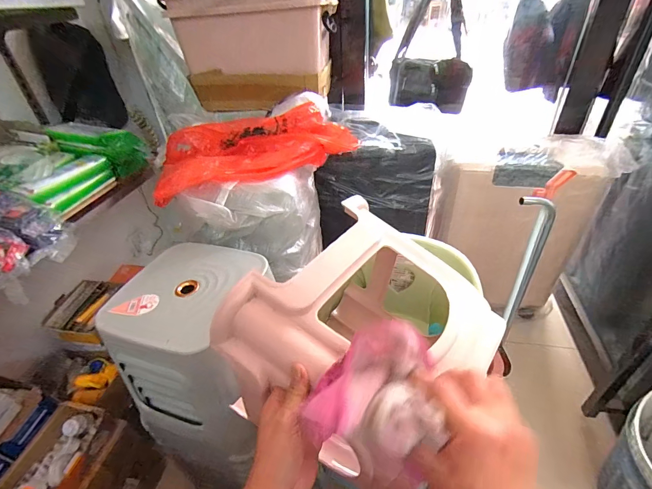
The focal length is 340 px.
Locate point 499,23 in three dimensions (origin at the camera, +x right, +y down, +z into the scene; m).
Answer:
(0.566, -0.721, 1.102)

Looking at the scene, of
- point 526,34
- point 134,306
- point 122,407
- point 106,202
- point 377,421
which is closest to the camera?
point 377,421

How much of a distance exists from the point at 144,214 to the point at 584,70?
5.025ft

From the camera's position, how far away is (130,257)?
124.8cm

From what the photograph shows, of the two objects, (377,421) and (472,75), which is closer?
(377,421)

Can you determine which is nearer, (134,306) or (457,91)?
(134,306)

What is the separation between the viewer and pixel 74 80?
97.4 cm

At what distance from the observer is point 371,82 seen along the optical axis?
122.5 cm

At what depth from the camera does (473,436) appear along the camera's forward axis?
0.858ft

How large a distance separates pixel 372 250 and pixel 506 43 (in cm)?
109.2

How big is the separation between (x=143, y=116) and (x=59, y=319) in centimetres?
69.4

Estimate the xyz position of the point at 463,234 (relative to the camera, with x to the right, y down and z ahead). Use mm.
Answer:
(451, -33, 1112)

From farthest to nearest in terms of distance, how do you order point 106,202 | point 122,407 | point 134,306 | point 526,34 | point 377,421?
point 526,34
point 122,407
point 106,202
point 134,306
point 377,421

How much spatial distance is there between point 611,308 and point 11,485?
1651mm

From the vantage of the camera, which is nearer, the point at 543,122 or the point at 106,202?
the point at 106,202

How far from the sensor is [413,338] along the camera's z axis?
0.325m

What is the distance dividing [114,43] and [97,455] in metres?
1.139

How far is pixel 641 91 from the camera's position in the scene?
3.408ft

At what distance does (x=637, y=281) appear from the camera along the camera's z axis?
102.5cm

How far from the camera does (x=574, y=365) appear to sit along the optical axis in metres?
1.119

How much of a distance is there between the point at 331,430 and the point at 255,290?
18.4cm

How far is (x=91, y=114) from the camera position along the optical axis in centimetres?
101.7

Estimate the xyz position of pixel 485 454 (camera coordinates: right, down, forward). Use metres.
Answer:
(0.121, 0.160, 0.257)
